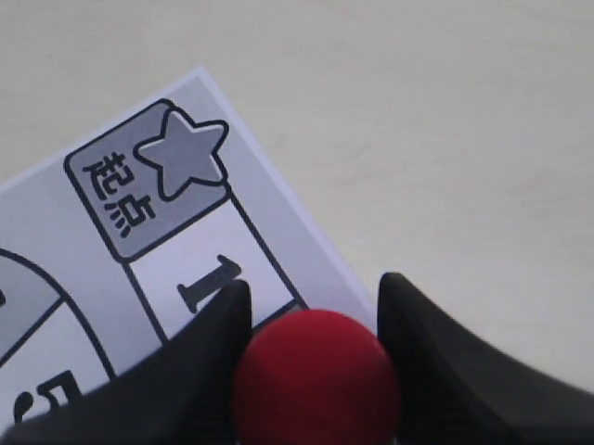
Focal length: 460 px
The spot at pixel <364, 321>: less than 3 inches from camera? Nope
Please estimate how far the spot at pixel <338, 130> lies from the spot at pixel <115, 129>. Around 3.6 inches
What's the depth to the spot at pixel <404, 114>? Around 7.2 inches
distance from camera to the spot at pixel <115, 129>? Around 7.4 inches
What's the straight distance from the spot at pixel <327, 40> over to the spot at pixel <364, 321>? Around 4.6 inches
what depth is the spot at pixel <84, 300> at Around 6.5 inches
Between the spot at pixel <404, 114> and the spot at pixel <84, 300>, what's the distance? Around 5.5 inches
